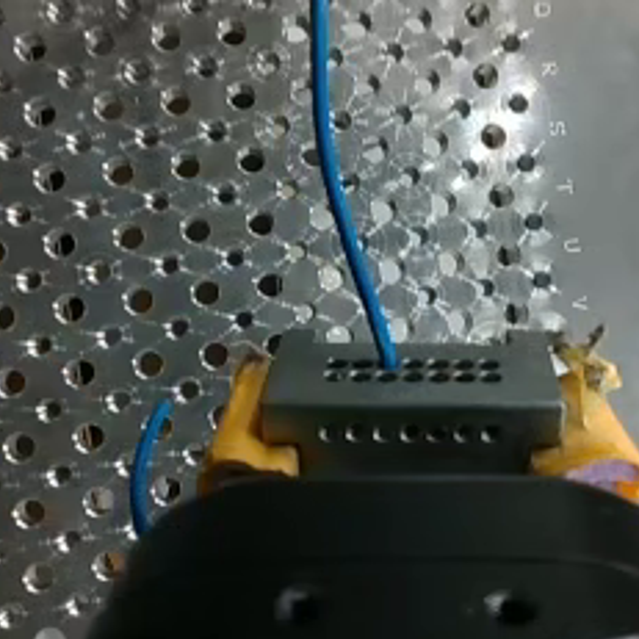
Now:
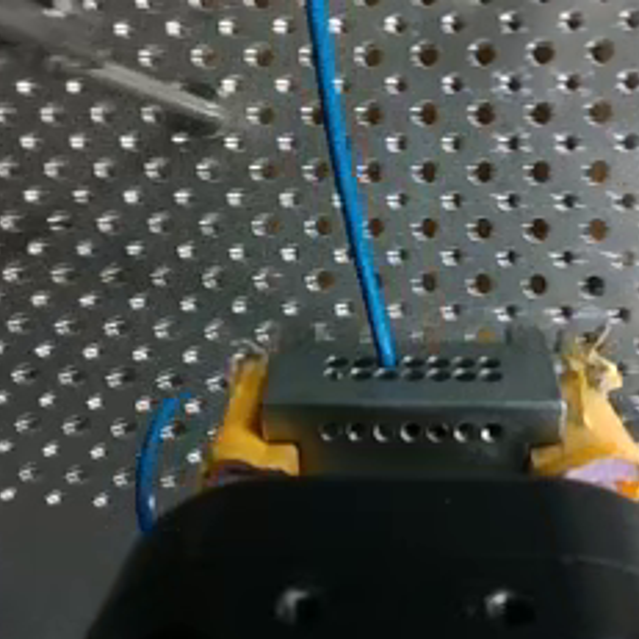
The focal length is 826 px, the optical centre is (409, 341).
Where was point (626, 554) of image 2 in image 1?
on the gripper
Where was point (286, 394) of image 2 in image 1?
on the gripper
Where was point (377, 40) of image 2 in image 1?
out of view
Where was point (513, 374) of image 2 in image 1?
on the gripper
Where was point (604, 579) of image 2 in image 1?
on the gripper
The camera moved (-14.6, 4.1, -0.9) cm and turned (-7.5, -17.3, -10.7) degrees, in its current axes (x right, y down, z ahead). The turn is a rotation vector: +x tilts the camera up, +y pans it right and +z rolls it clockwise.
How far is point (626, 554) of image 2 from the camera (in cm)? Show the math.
Match in image 1: it moves with the camera, so can't triangulate
Depth by eye ≈ 8.1 cm
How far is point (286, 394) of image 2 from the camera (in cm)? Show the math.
Match in image 1: it moves with the camera, so can't triangulate
Depth by eye ≈ 12.0 cm
